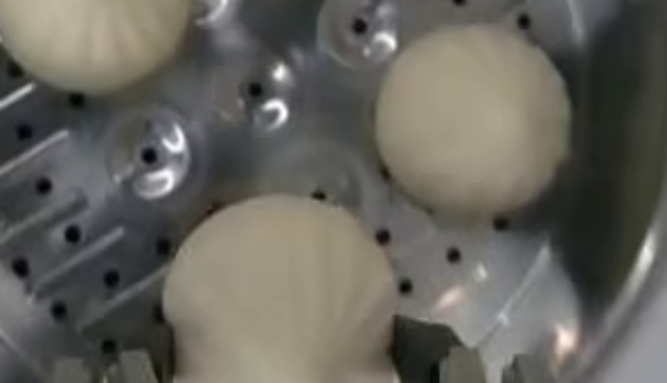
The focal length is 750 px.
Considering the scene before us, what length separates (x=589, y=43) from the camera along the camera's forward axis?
304 millimetres

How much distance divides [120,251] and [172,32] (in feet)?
0.300

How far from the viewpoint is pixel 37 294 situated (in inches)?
11.35

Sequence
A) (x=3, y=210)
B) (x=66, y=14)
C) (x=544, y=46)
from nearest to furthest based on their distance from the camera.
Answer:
(x=66, y=14)
(x=3, y=210)
(x=544, y=46)

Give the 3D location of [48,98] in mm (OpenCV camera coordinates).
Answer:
(-115, -38, 287)

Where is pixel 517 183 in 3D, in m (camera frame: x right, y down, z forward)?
(0.066, -0.003, 0.281)

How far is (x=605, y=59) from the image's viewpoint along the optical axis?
0.966 feet

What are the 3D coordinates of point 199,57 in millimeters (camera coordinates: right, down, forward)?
(-56, -55, 299)

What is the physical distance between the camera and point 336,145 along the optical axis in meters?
0.310

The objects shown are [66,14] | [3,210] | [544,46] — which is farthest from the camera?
[544,46]

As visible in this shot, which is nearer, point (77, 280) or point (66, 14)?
point (66, 14)

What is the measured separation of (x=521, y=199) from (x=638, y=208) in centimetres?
4.0

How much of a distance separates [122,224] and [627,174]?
0.628 ft

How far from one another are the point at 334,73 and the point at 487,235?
0.092 m

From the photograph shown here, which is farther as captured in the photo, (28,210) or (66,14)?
(28,210)

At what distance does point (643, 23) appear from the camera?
0.874 ft

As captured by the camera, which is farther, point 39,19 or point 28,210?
point 28,210

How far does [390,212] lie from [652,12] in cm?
12.1

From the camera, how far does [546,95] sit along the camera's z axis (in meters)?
0.278

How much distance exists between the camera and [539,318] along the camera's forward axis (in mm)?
297

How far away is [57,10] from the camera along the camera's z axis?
0.244m

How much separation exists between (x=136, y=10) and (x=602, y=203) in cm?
18.5

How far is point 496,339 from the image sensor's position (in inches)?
12.30
